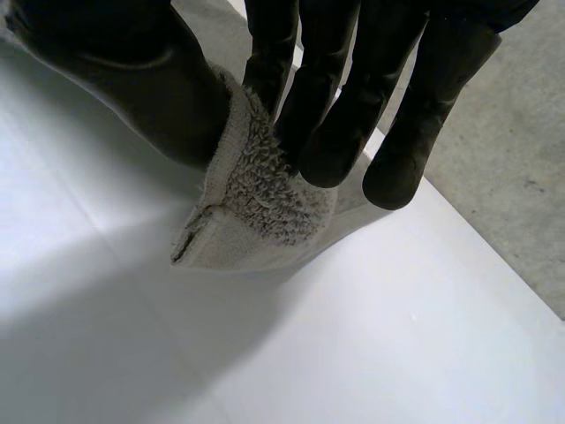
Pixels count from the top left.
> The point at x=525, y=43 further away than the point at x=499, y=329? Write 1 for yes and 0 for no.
1
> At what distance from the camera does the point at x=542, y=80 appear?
0.485 meters
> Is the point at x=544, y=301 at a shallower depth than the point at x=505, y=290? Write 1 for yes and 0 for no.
0
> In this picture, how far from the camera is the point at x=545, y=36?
0.472 meters
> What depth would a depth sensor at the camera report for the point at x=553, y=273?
0.535 meters
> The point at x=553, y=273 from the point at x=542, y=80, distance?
0.291 meters
